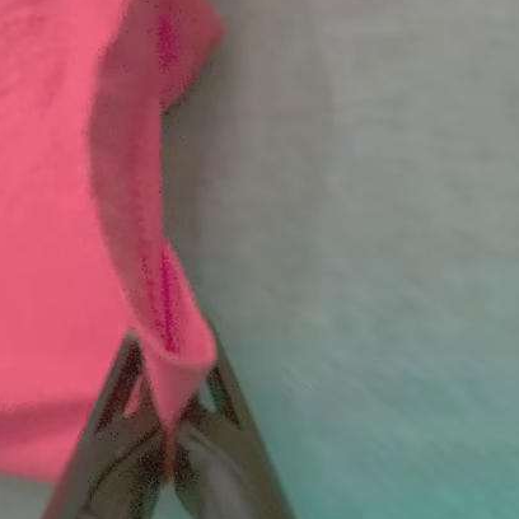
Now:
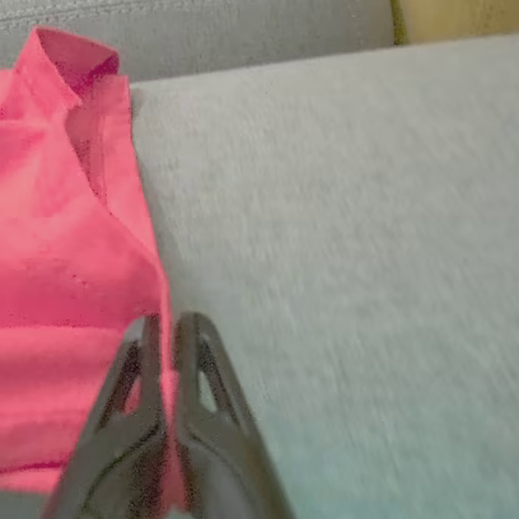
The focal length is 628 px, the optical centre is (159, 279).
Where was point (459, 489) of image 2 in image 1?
out of view
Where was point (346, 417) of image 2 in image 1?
out of view
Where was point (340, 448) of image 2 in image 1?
out of view
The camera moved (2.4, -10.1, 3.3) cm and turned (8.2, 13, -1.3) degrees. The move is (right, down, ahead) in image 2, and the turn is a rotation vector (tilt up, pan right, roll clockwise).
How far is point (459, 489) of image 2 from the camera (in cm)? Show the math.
In image 1: out of view, so can't triangulate
Depth by eye ~ 12.8 cm
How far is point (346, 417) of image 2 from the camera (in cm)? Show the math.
In image 1: out of view, so can't triangulate
Depth by eye ~ 14.1 cm
